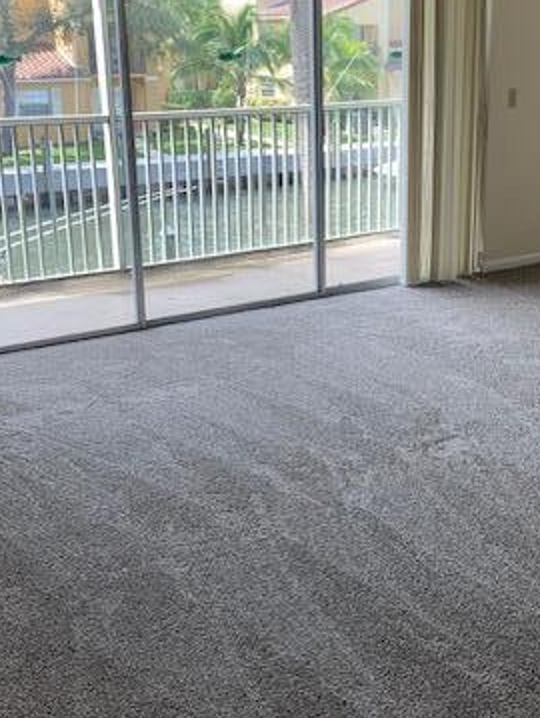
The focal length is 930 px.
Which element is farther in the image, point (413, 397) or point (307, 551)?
point (413, 397)

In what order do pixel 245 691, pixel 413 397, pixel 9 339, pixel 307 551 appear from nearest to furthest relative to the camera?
pixel 245 691 < pixel 307 551 < pixel 413 397 < pixel 9 339

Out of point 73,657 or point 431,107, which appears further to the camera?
point 431,107

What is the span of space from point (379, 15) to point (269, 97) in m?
0.85

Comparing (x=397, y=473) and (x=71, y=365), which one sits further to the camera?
(x=71, y=365)

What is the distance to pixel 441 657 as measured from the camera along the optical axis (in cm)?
226

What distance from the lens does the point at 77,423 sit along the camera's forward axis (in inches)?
145

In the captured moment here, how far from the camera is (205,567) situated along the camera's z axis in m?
2.68

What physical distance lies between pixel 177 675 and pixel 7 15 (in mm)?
3732

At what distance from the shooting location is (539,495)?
298 cm

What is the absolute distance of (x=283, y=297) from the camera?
17.3 ft

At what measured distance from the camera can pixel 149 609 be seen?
2.50 metres

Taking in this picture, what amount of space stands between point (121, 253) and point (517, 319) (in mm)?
2337

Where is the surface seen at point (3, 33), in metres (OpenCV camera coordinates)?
(-1.38, -1.69, 4.84)

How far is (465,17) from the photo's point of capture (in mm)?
5128

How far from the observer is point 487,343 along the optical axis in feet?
14.5

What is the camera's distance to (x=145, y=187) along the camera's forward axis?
5.43m

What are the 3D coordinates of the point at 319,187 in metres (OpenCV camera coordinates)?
(0.27, -0.94, 5.05)

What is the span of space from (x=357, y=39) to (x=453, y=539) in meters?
3.98

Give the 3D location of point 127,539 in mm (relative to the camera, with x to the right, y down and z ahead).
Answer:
(-418, 528, 2837)

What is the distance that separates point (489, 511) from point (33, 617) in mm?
1366

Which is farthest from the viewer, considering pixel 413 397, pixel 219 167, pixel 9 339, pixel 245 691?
pixel 219 167

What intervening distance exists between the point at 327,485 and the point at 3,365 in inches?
74.5
